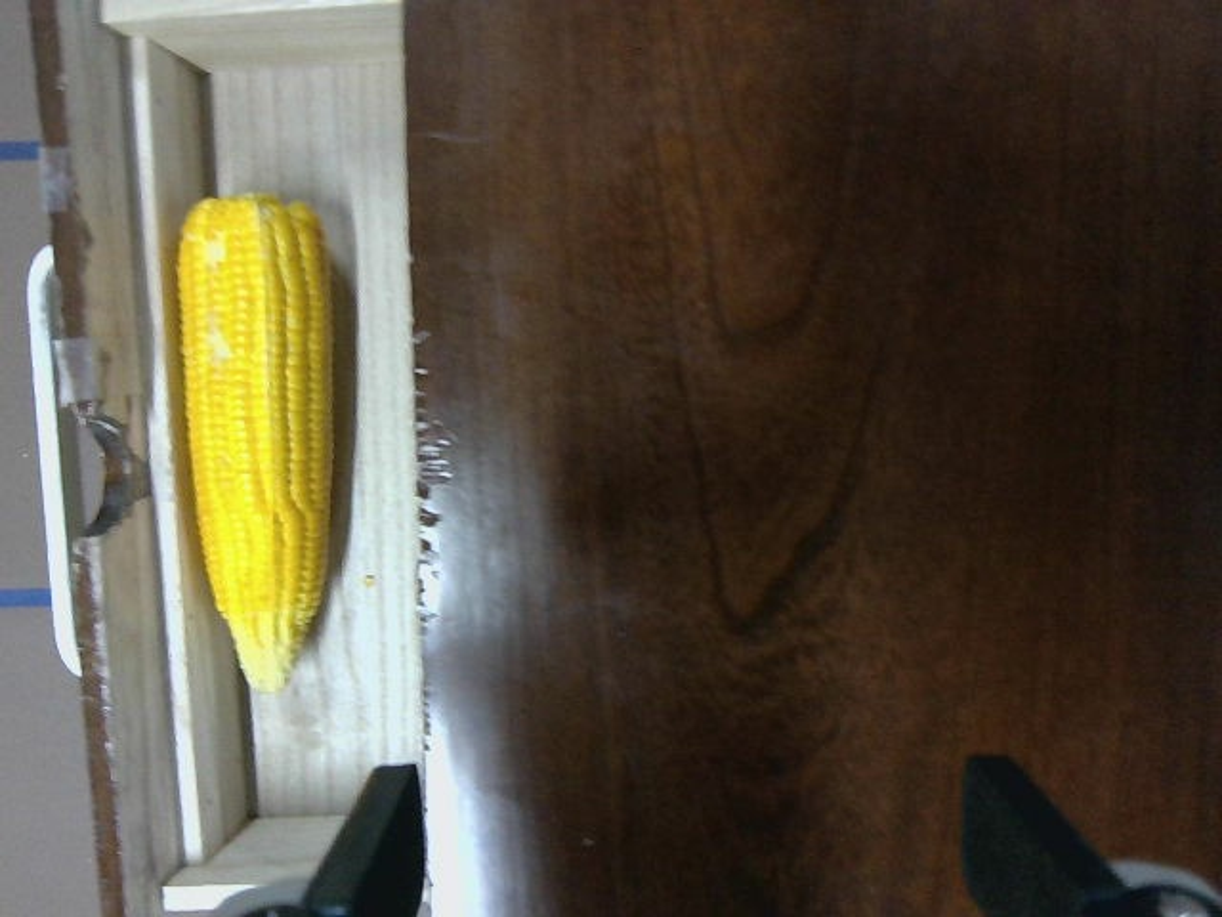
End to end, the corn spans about 0.166 m.
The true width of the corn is 0.044 m.
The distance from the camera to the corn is 0.280 m.
